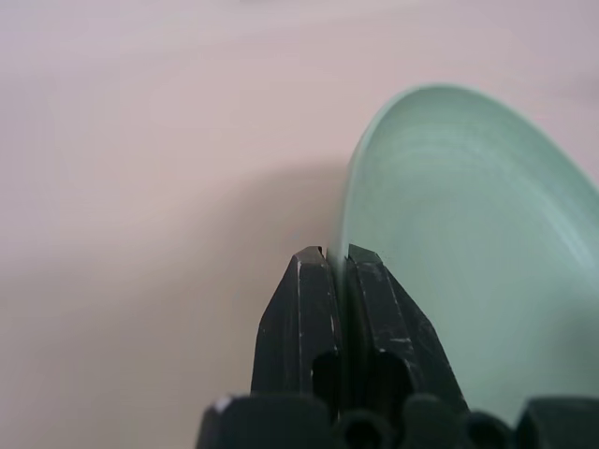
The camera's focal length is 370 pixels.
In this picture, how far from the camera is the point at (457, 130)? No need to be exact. 7 inches
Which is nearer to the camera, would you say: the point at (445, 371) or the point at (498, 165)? the point at (445, 371)
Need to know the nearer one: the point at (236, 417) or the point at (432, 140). the point at (236, 417)
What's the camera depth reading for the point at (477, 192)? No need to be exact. 7 inches
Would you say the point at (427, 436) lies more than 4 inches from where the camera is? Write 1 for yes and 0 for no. 0
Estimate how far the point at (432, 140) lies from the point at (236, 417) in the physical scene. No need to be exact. 6 inches
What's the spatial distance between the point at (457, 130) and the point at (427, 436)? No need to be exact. 6 inches
